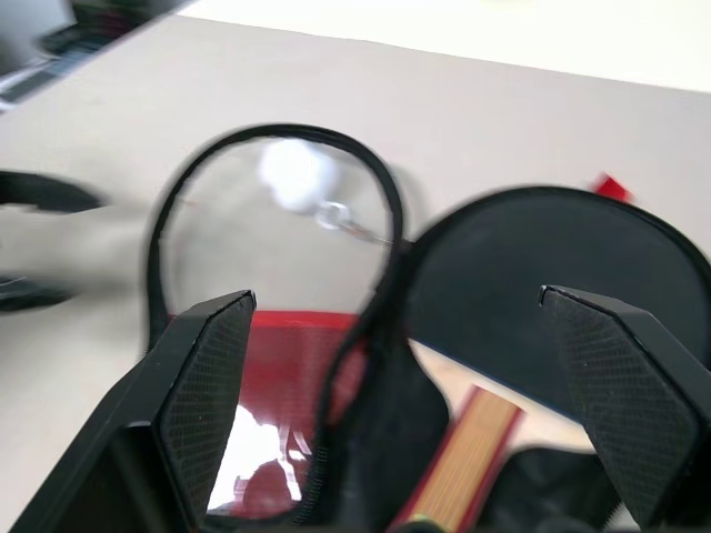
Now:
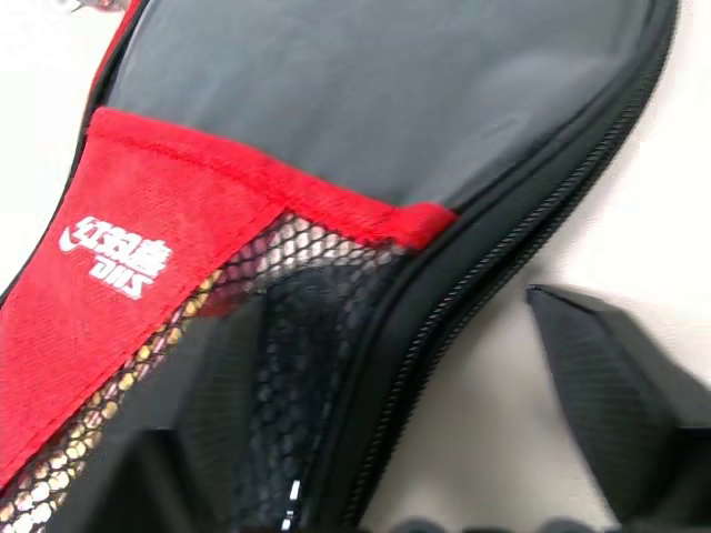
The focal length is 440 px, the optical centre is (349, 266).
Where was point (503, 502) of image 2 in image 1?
out of view
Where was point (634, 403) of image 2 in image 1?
on the gripper
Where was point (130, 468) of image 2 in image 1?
on the gripper
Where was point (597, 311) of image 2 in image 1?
on the gripper
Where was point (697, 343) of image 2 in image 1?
out of view
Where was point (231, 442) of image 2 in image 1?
on the gripper
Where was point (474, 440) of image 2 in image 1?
out of view
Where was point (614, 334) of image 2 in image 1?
on the gripper
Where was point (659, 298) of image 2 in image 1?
out of view
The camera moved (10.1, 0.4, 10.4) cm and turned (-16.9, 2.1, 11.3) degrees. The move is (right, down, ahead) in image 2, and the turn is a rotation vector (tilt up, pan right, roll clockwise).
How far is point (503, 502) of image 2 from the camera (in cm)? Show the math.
Same point in image 1: out of view, so can't triangulate
Estimated depth ~ 10.0 cm
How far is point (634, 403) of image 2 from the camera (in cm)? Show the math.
Same point in image 1: it moves with the camera, so can't triangulate
Estimated depth ~ 6.8 cm
